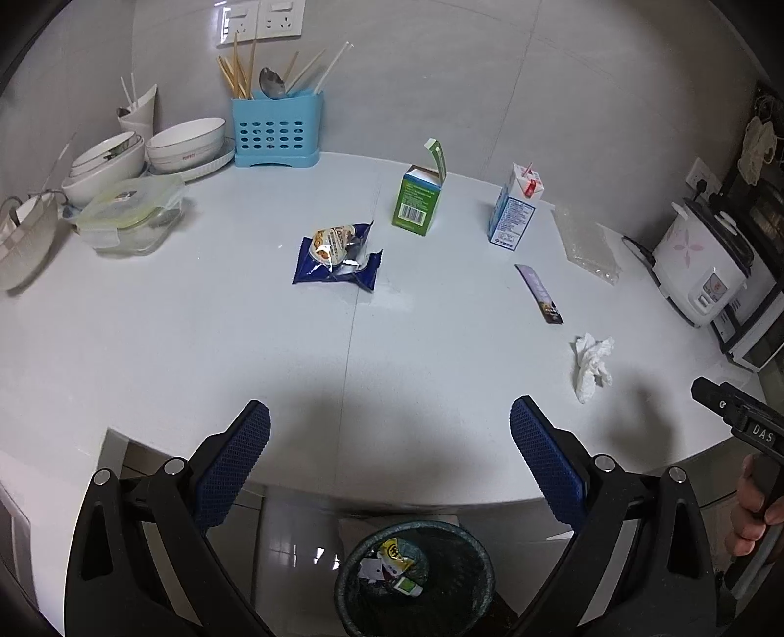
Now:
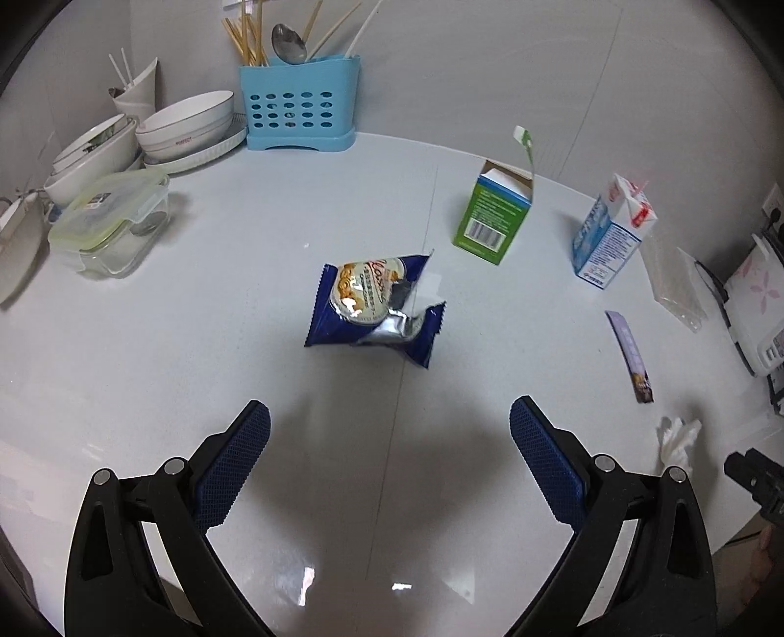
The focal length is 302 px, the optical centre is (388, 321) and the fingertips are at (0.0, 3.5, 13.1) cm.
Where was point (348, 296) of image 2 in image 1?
[320, 249]
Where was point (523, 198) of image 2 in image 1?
[434, 185]
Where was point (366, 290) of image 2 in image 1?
[332, 244]
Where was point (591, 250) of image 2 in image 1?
[498, 221]
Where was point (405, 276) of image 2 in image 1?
[356, 235]
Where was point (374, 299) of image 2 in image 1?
[337, 249]
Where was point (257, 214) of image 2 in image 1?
[250, 211]
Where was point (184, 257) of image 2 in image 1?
[196, 241]
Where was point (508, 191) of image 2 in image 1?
[424, 182]
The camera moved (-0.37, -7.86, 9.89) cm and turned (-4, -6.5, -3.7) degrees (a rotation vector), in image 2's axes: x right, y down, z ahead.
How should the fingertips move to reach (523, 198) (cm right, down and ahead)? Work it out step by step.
Same point in image 1: (434, 185)
Lens distortion: too large to triangulate
Estimated depth ≈ 19.8 cm
Right of the camera ≈ 10.1 cm
Down from the camera ≈ -9.3 cm
From the fingertips = (right, down, depth) - fingertips = (10.1, -9.3, 19.8) - (0.0, 3.5, 13.1) = (10.1, -12.8, 6.7) cm
Between the fingers? no
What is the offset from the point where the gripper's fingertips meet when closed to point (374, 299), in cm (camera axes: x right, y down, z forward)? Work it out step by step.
Same point in image 1: (337, 249)
Lens distortion: small
Without the rotation = (337, 249) rotated by (4, 6.5, 3.7) degrees = (377, 225)
Disparity in y = 225 - 299 = -74 px
Pixels from centre = 225 - 321 = -96 px
Depth = (focal length * move down - pixels from centre * move ahead) / disparity = (302 * (-7.86) - (-96) * 9.89) / (-74) = (-2373.72 - (-949.44)) / (-74) = -1424.28 / (-74) = 19.2 cm
Right of the camera = (x - centre x) * depth / focal length = (374 - 388) * 19.2 / 302 = -0.9 cm
Down from the camera = (y - centre y) * depth / focal length = (299 - 321) * 19.2 / 302 = -1.4 cm
From the fingertips = (right, down, depth) - fingertips = (-0.9, -1.4, 19.2) - (0.0, 3.5, 13.1) = (-0.9, -4.9, 6.1) cm
Between the fingers? no
